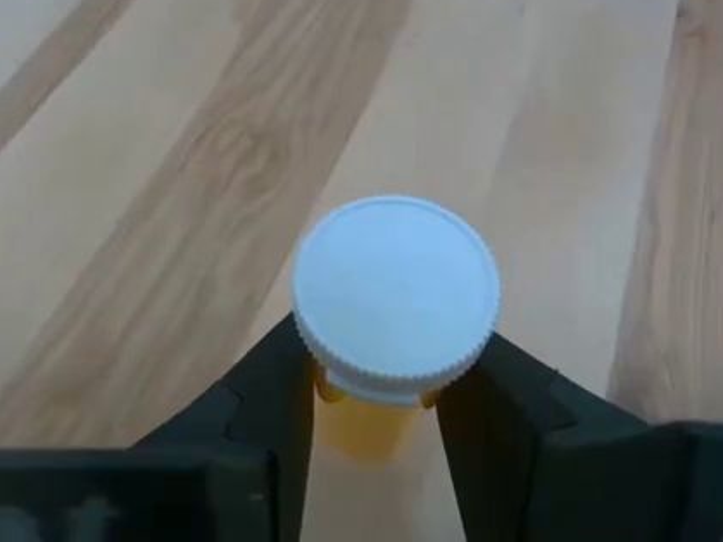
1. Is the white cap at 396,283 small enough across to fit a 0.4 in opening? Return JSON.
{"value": false}
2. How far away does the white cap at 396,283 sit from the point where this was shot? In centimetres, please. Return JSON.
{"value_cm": 7.0}
